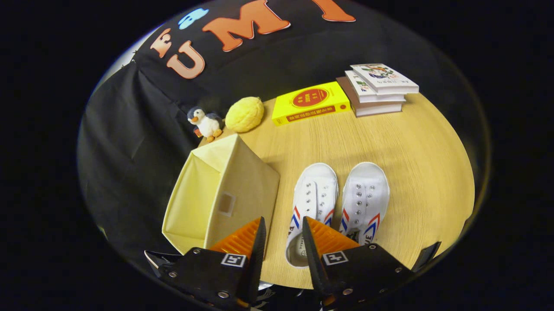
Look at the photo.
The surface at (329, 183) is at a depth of 22 cm.
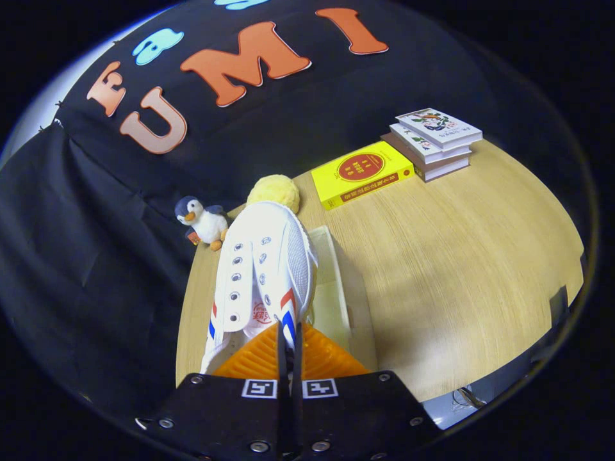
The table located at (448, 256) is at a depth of 25 cm.
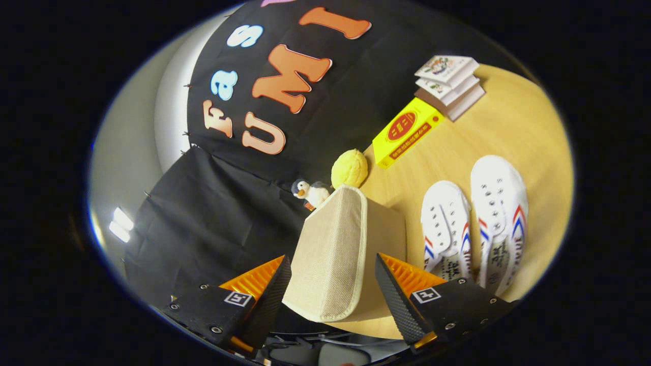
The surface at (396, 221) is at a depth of 25 cm.
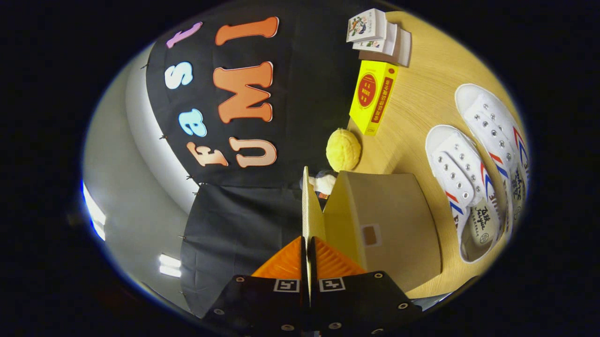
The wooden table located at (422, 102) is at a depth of 18 cm.
